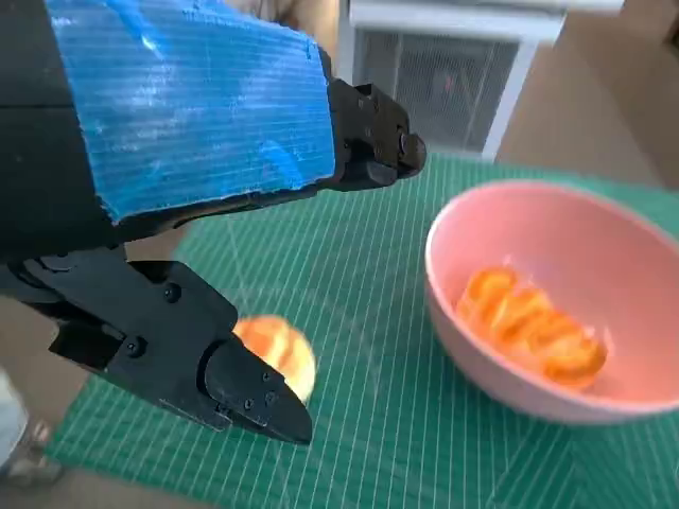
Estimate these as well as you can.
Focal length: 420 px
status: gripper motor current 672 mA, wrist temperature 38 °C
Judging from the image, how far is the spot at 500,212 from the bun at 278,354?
roughly 21.0 cm
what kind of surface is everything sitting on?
it's a green mat with a grid of thin light lines on it.
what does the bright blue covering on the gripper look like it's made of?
it looks like strips of blue tape.
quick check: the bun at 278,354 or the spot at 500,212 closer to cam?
The bun at 278,354 is closer to the camera.
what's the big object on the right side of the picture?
a pink bowl
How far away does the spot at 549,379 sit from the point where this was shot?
Approximately 28.3 cm.
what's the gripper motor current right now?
672 mA
